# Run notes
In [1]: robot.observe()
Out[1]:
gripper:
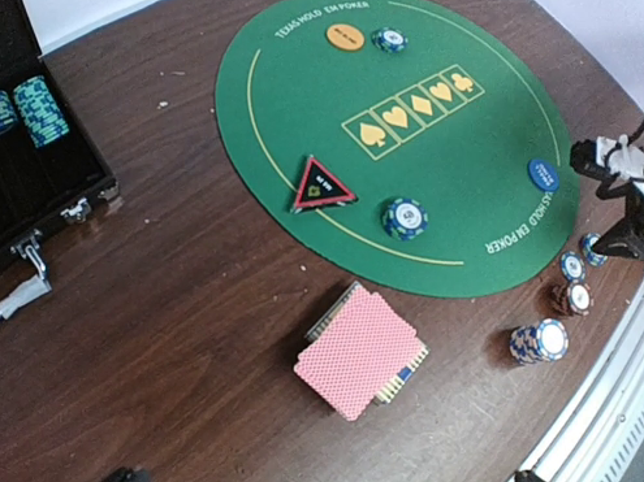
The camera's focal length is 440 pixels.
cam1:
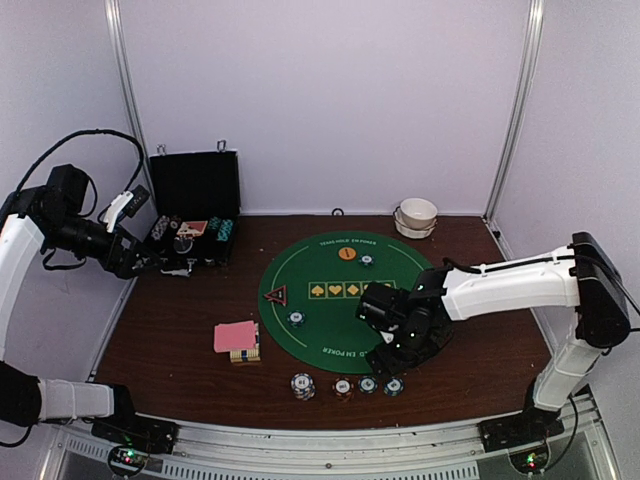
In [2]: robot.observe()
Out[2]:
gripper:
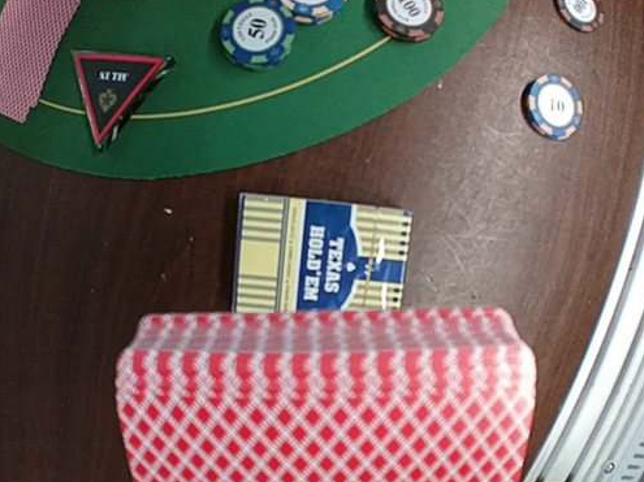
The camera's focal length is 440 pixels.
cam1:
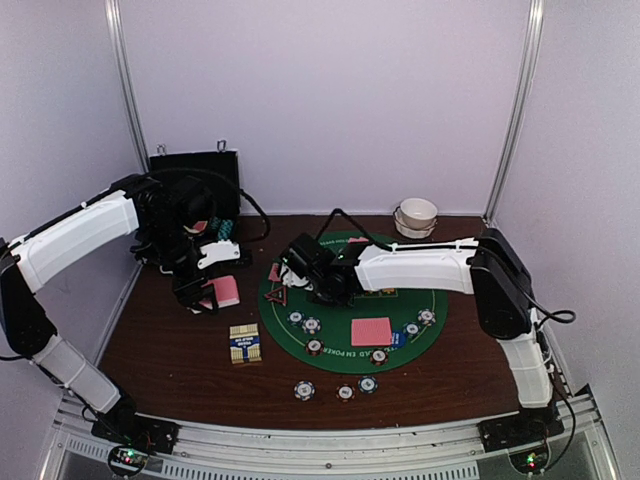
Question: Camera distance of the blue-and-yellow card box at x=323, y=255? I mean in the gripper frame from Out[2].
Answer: 0.228 m

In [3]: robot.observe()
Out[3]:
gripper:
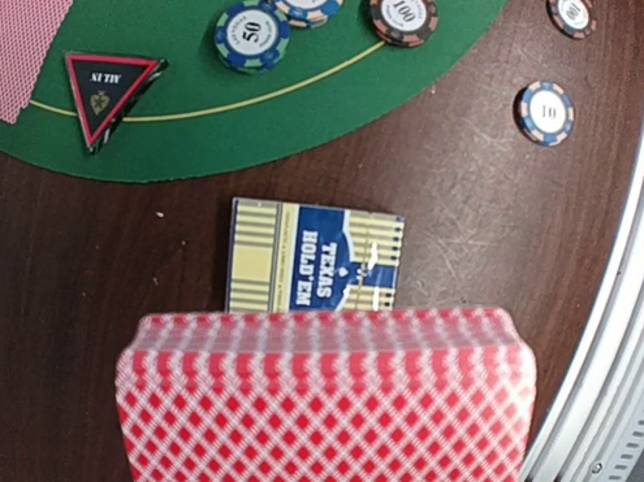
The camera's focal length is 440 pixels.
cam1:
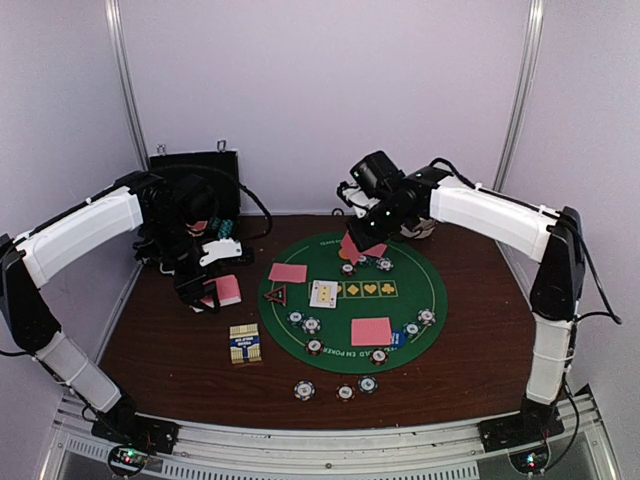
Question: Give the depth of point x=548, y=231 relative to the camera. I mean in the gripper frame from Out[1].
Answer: 0.478 m

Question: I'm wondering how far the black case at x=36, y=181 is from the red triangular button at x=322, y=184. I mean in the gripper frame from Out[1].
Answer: 0.283 m

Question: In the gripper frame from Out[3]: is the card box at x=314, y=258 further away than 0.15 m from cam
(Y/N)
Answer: Y

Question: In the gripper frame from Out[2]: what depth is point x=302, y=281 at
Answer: 0.229 m

